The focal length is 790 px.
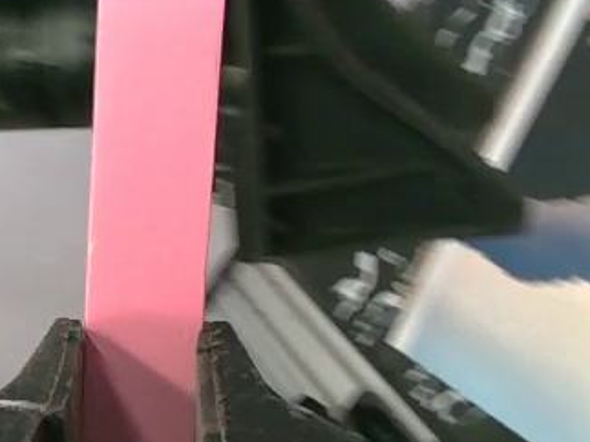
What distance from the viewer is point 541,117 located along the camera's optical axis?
0.561 meters

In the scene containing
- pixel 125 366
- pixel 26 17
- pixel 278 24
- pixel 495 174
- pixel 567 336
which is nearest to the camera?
pixel 125 366

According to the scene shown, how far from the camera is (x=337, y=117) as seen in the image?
8.94 inches

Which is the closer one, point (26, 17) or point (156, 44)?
point (156, 44)

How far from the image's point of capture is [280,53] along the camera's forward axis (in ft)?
0.713

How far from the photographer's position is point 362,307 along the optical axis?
24.78 inches

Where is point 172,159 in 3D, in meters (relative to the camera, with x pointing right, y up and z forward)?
(-0.020, 0.010, 0.129)

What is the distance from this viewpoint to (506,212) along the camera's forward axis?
0.784 ft

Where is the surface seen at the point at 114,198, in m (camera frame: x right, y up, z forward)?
(-0.030, 0.004, 0.128)

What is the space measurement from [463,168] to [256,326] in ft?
1.626

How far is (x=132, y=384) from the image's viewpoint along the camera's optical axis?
0.121m

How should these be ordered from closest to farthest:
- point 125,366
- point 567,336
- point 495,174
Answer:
point 125,366
point 495,174
point 567,336

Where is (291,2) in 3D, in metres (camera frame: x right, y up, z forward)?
(-0.002, 0.056, 0.206)

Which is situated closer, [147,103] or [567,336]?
[147,103]

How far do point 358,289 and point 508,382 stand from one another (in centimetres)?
14.9

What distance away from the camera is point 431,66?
32.2cm

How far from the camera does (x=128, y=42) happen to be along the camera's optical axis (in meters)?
0.124

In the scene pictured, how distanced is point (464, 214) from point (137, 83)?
13.7 cm

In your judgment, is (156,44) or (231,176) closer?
(156,44)

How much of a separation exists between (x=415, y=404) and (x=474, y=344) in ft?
0.203

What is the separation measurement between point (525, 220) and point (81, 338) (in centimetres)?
15.2

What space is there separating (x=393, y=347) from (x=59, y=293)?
0.284 metres

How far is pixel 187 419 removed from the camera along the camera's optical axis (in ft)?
0.303
